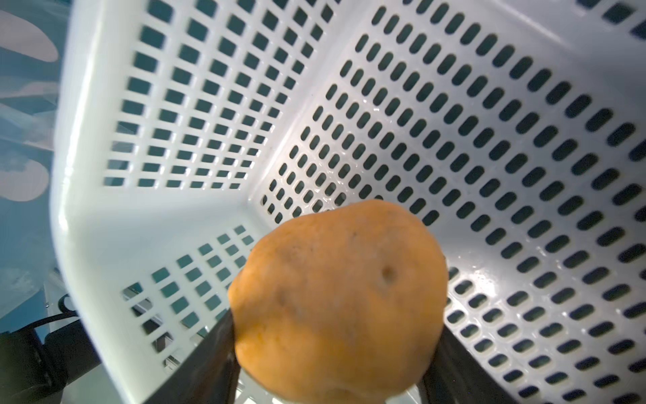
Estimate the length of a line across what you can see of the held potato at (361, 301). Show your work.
True size ≈ 7.5 cm
Opposite edges: (229, 301), (446, 301)
Apparent size = 446 - 229 = 217 px
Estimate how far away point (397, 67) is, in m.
0.133
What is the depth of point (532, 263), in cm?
11.9
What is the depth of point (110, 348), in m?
0.098
